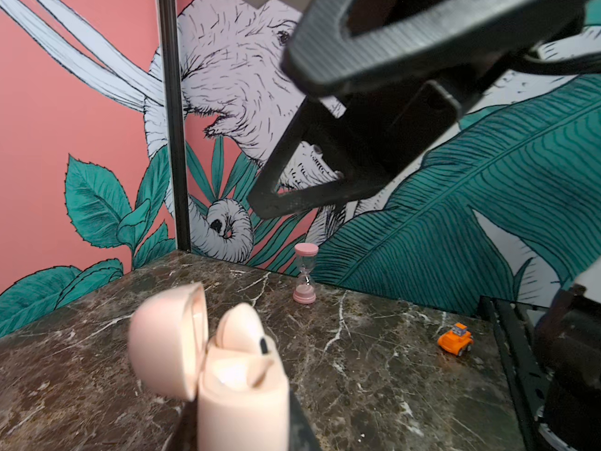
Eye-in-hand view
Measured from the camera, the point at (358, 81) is eight centimetres away.
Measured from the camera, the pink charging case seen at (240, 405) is six centimetres away.
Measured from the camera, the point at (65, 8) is fifty-two centimetres away.
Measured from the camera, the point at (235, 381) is seven centimetres away.
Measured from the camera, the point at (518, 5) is eight centimetres away.
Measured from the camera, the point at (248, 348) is eight centimetres away.
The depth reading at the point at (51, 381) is thirty-seven centimetres.
